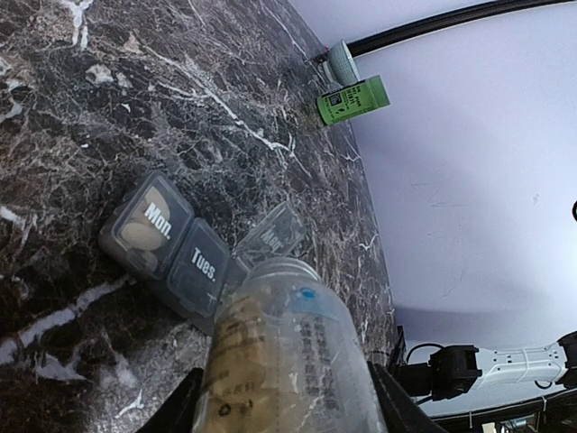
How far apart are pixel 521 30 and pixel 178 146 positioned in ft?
2.947

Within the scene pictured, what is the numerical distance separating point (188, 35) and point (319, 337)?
0.718 ft

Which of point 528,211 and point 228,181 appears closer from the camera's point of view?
point 228,181

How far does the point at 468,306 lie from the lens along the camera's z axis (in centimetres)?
61.8

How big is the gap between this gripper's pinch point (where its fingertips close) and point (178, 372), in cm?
6.3

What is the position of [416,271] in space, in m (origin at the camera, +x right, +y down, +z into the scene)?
(0.324, 0.127, 0.680)

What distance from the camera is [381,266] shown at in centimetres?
59.7

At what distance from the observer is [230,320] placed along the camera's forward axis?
0.089 m

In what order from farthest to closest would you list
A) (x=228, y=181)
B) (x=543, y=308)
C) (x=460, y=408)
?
(x=460, y=408) > (x=543, y=308) > (x=228, y=181)

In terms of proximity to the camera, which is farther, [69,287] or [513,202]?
[513,202]

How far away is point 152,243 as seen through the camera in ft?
0.356

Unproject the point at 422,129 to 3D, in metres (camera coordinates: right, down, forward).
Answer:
(0.341, -0.212, 0.672)

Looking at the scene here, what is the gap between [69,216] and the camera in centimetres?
10.0

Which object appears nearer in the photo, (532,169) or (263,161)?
(263,161)

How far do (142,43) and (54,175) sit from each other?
104mm

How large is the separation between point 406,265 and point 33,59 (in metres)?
0.748

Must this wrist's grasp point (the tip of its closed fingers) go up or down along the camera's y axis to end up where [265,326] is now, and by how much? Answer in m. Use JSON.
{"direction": "up", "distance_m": 0.025}

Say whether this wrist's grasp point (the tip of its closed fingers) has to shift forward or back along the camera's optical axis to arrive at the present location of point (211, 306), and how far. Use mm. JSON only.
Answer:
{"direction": "forward", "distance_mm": 35}

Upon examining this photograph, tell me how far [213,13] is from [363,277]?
396 millimetres

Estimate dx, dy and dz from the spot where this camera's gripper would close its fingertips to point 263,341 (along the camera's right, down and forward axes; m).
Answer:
(-0.007, -0.022, -0.017)

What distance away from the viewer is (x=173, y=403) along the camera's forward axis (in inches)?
2.64

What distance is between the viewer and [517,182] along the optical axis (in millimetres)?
565

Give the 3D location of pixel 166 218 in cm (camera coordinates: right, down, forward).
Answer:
(-4.5, 0.0, 11.8)

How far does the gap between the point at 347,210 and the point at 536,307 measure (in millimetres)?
558

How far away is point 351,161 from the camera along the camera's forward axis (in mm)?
573

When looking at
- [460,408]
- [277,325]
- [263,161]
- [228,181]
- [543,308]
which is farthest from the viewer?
[460,408]

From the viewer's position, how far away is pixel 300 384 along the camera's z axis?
62 mm
